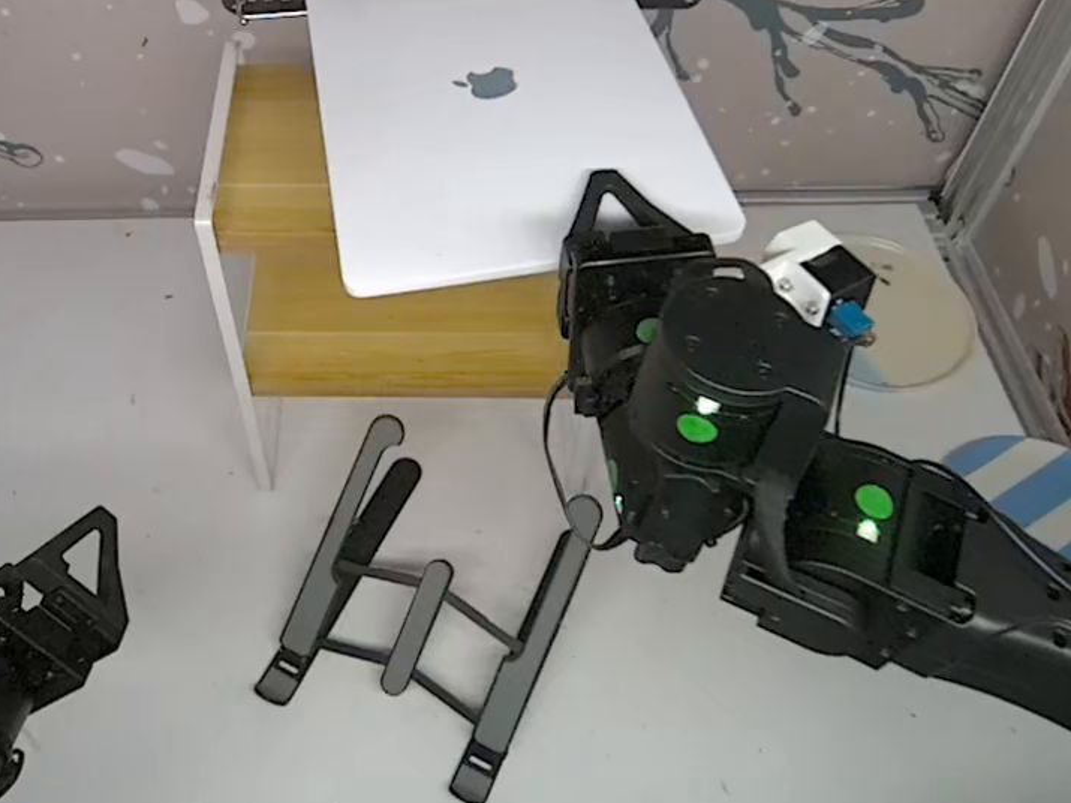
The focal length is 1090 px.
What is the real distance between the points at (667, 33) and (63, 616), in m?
0.862
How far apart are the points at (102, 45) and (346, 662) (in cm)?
66.3
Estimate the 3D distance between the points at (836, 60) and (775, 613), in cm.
89.1
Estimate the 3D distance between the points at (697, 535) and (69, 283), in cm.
89.0
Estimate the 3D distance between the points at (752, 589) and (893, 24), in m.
0.887
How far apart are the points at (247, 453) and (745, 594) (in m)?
0.574
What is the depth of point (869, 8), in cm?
112.4
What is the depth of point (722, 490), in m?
0.430
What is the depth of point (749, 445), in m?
0.415
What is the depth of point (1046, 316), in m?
1.127
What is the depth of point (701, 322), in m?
0.410
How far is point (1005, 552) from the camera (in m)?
0.433
